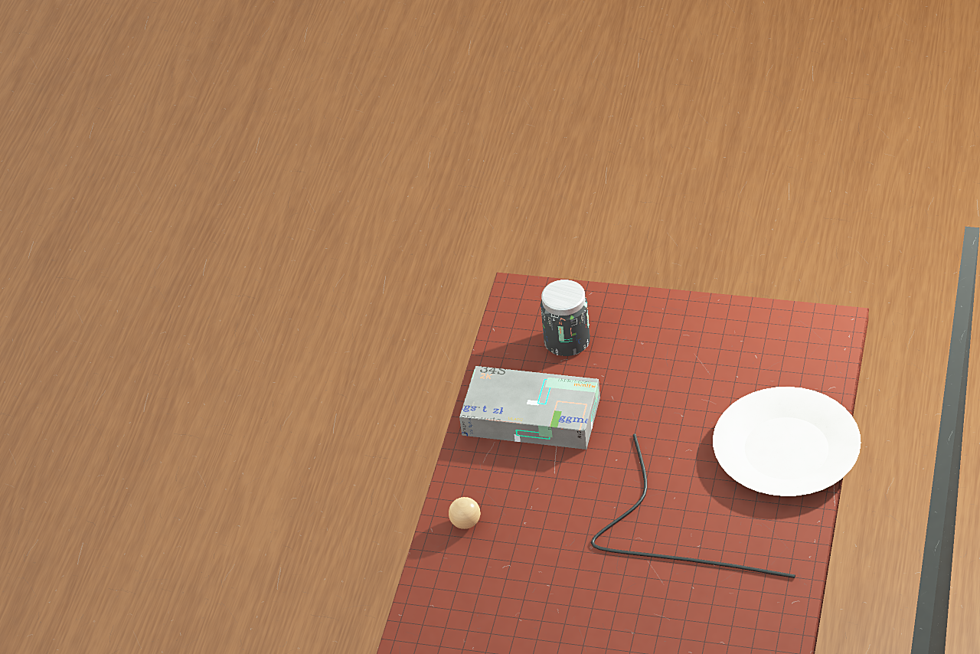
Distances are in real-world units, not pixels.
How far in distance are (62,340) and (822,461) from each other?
201.4cm

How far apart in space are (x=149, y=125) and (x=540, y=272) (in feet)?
3.287

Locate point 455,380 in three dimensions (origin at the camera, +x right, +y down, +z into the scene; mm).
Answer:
(-67, 104, 4646)

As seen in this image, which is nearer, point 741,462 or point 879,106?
point 741,462

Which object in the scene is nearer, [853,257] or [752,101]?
[853,257]

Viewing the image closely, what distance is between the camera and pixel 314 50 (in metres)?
5.404

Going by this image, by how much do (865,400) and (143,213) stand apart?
1574mm

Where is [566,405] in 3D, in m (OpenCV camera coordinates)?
(0.106, 0.109, 3.352)

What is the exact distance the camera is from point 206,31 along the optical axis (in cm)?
548.6

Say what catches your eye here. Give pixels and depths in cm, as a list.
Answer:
- box (530, 407): 335.5 cm
- plate (786, 441): 331.9 cm

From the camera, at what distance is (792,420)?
3345mm

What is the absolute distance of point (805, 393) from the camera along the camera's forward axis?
3360 millimetres

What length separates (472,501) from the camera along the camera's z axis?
3.244 metres

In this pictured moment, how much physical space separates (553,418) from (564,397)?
0.139 feet

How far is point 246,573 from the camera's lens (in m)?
4.351

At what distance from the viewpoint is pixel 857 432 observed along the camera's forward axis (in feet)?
10.822

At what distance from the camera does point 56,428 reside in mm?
4645

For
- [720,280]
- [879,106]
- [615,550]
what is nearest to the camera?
[615,550]
